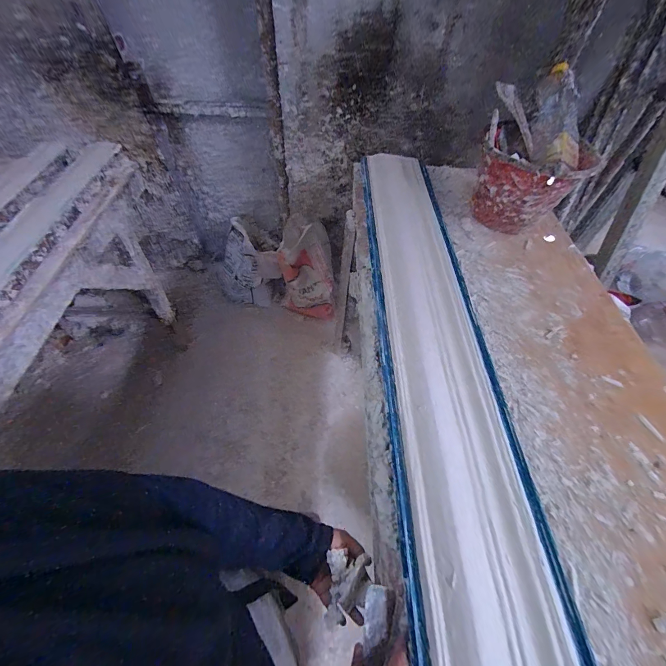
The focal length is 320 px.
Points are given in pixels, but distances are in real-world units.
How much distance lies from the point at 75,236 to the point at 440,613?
1125 millimetres

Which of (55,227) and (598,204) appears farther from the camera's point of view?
(598,204)

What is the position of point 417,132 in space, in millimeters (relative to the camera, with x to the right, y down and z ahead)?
(325, -774, 1234)

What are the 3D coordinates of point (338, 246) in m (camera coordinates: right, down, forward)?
(0.027, -0.418, 1.540)

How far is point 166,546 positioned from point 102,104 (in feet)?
4.805

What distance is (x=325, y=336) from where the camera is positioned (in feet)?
5.345

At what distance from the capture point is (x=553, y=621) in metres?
0.371

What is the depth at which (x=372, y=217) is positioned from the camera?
82.7 cm

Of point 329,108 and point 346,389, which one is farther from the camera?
point 346,389

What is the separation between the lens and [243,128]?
1287 mm

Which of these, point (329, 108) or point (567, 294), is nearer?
point (567, 294)

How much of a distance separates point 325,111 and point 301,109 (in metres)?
0.085

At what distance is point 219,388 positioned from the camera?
61.43 inches

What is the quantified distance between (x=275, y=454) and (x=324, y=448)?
206 mm

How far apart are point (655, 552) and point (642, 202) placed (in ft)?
3.341

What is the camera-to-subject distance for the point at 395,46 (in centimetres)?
103.7

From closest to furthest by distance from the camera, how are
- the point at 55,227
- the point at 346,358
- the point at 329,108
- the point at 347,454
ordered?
1. the point at 55,227
2. the point at 329,108
3. the point at 347,454
4. the point at 346,358

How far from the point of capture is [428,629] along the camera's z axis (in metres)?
0.370

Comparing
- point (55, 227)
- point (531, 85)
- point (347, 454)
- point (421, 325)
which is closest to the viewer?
point (421, 325)

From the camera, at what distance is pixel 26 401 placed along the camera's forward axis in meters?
1.400

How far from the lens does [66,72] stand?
1.067 metres

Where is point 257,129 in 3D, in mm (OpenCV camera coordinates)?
(-307, -823, 1290)

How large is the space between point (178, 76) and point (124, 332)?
3.898ft
